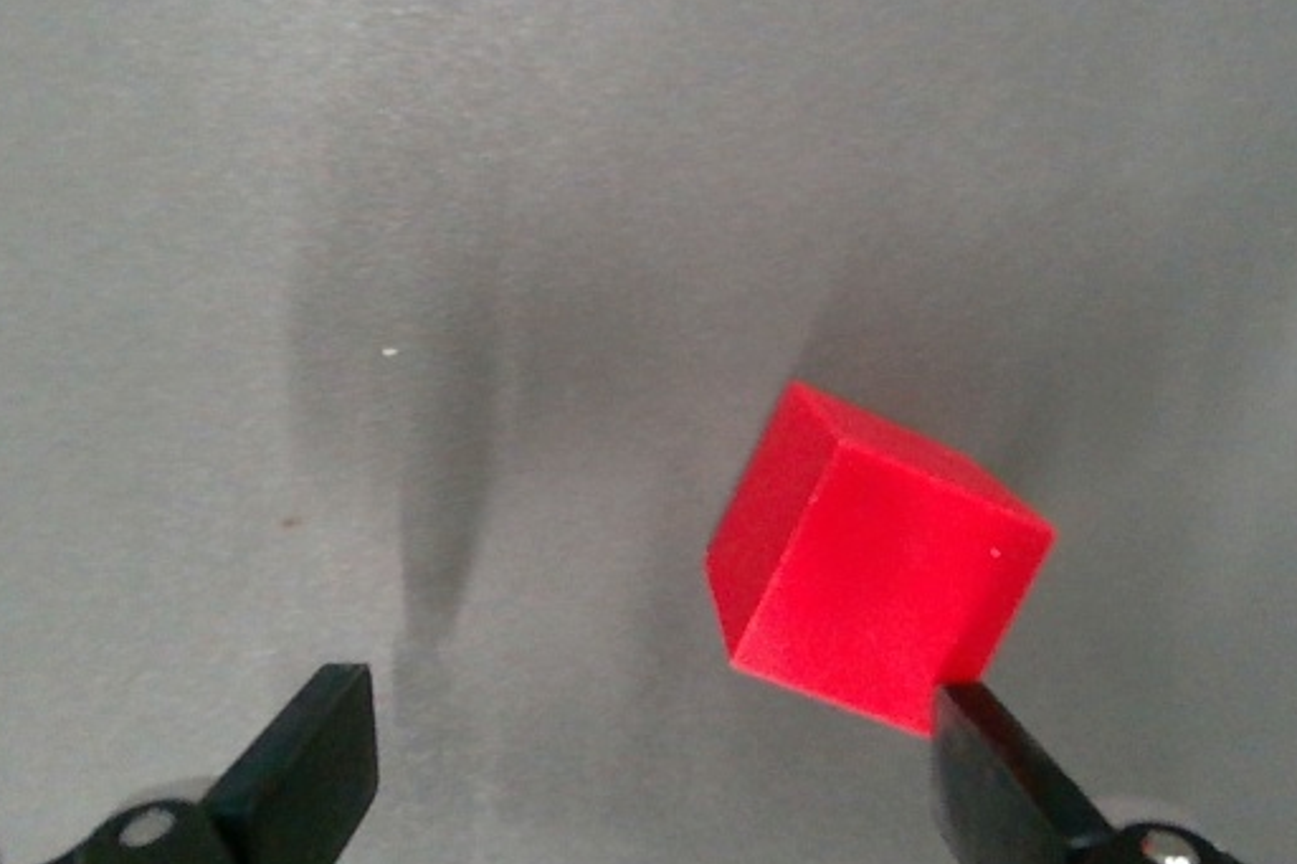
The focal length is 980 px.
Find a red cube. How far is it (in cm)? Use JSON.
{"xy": [875, 563], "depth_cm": 13.3}
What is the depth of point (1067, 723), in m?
0.176
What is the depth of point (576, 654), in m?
0.168
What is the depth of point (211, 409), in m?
0.156
